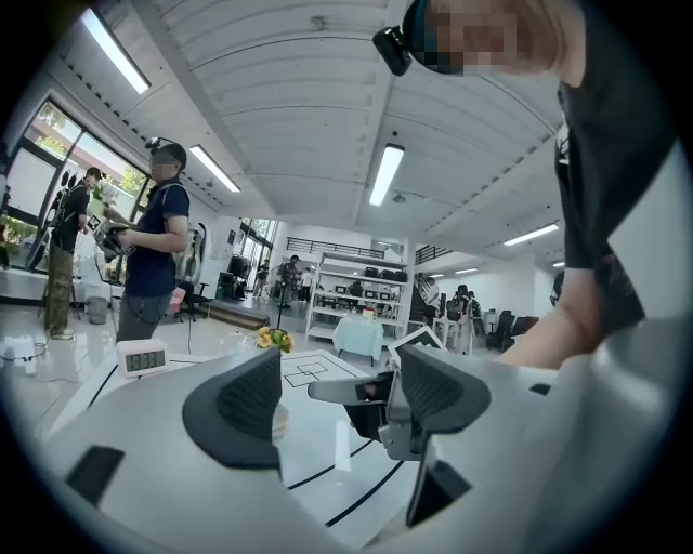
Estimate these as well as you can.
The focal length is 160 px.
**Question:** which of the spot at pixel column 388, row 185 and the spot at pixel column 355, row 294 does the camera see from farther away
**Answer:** spot at pixel column 355, row 294

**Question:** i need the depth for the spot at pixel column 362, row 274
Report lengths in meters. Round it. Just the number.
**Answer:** 3.4

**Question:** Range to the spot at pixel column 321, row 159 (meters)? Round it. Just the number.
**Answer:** 2.0

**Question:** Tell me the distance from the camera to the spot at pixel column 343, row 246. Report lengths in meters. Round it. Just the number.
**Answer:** 4.0

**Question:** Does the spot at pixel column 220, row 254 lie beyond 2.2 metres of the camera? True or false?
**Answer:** True.

